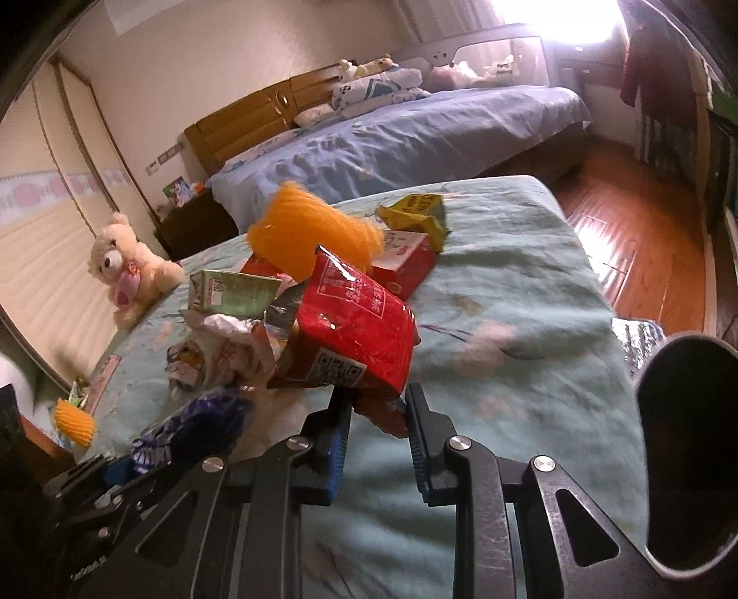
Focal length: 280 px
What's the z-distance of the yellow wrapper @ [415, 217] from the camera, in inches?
8.4

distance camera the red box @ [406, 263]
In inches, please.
7.8

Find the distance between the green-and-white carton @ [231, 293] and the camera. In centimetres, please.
19.6

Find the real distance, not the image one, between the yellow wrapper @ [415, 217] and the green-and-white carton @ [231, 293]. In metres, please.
0.155

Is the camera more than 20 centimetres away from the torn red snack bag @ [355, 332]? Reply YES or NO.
NO

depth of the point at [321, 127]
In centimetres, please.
169.7

